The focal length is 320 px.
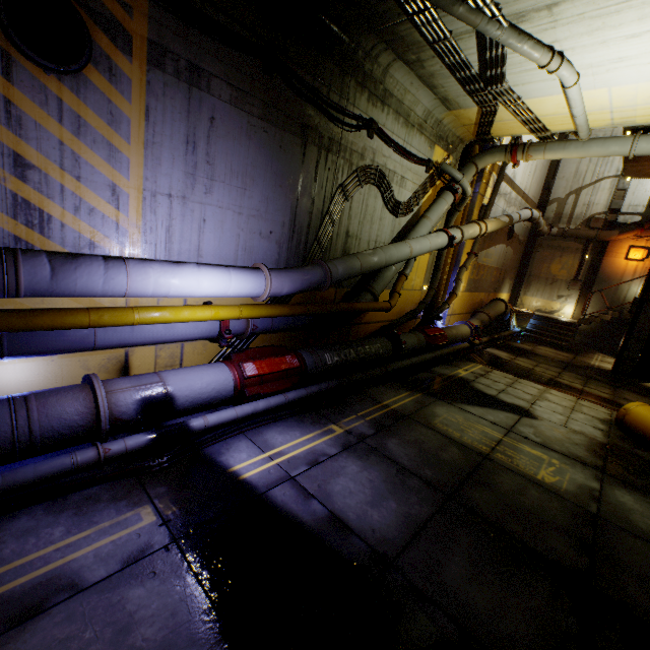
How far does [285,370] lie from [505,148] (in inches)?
400

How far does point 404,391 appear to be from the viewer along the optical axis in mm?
7594

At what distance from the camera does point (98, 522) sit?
318cm

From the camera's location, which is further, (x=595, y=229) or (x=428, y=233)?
(x=595, y=229)

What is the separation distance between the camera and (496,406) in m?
7.62

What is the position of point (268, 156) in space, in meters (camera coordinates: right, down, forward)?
(-1.04, -3.10, 6.00)

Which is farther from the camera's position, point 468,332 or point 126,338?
point 468,332

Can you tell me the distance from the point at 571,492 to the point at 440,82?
29.1ft

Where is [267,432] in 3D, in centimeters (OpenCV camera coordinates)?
(-90, 169, 512)

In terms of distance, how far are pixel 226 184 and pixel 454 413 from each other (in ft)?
20.7

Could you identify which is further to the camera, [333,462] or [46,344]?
[333,462]

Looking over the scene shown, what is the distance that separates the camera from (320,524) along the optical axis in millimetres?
3592

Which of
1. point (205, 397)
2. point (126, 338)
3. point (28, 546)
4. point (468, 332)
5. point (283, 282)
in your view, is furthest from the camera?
point (468, 332)

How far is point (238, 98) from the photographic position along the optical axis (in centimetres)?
531

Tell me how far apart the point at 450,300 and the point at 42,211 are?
1188 centimetres

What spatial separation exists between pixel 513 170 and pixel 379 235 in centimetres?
1055

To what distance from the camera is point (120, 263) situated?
3.77 meters

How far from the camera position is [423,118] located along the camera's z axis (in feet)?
29.6

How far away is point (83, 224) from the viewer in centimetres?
434

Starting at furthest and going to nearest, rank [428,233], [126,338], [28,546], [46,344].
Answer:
[428,233], [126,338], [46,344], [28,546]

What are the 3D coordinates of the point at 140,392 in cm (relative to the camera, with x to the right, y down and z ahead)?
(-245, 90, 433)

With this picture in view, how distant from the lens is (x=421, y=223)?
943 centimetres

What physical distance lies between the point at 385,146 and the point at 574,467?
7957mm
